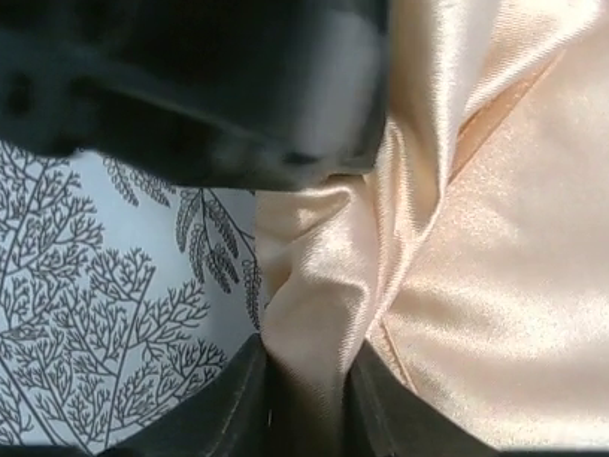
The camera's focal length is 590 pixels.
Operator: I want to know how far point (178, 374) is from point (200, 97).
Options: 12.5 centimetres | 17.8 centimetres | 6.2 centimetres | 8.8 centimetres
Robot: 12.5 centimetres
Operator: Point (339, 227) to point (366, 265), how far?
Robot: 1.1 centimetres.
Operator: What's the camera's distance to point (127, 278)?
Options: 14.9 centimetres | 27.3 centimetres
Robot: 14.9 centimetres
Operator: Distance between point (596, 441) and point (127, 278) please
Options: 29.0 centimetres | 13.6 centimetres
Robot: 13.6 centimetres
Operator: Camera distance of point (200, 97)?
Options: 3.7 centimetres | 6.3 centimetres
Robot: 3.7 centimetres
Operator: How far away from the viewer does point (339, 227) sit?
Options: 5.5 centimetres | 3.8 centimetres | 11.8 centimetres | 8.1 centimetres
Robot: 11.8 centimetres
